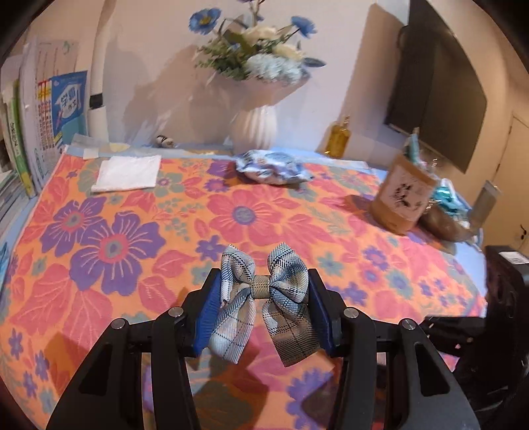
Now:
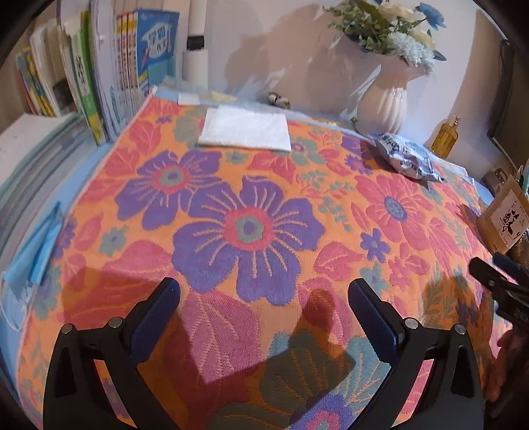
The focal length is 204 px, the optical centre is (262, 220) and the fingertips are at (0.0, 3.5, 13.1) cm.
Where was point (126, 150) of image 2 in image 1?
[47, 202]
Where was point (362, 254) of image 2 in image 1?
[195, 257]
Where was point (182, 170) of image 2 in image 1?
[80, 214]
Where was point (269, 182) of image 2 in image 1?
[133, 214]
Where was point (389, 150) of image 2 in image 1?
[243, 165]
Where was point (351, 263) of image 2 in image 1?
[185, 263]
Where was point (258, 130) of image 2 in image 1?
[136, 173]
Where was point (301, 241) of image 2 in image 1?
[145, 252]
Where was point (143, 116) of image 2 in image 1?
[58, 173]
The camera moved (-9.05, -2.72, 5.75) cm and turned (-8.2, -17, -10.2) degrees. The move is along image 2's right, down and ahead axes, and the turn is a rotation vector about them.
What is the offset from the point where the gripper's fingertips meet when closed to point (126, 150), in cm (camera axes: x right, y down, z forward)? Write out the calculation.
Match in image 1: (47, 202)
Lens distortion: too large to triangulate
Depth by eye ≈ 19.0 cm
Right of the camera ≈ -16.0 cm
Down from the camera ≈ -8.2 cm
From the fingertips = (right, down, depth) − fingertips = (-16.0, -8.2, 19.0) − (0.0, 3.5, 13.1) = (-16.0, -11.7, 5.9) cm
Between the fingers? no
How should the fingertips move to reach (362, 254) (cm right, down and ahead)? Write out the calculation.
Match in image 1: (195, 257)
Lens distortion: too large to triangulate
Depth by eye ≈ 14.8 cm
Right of the camera ≈ 8.0 cm
Down from the camera ≈ 2.8 cm
From the fingertips = (right, down, depth) − fingertips = (8.0, 2.8, 14.8) − (0.0, 3.5, 13.1) = (8.0, -0.7, 1.7) cm
Between the fingers? no
